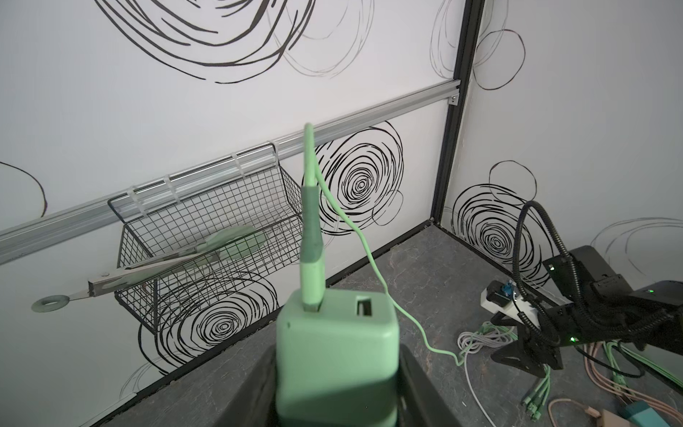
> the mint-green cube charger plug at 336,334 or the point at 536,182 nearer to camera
The mint-green cube charger plug at 336,334 is closer.
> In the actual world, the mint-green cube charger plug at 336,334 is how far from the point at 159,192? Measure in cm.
Straight line: 42.5 centimeters.
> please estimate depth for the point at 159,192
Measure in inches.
15.0 inches or so.
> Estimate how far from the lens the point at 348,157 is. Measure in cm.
Depth: 59.9 centimeters.
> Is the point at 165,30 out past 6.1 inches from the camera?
yes
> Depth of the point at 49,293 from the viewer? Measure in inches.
About 15.1 inches from the camera.
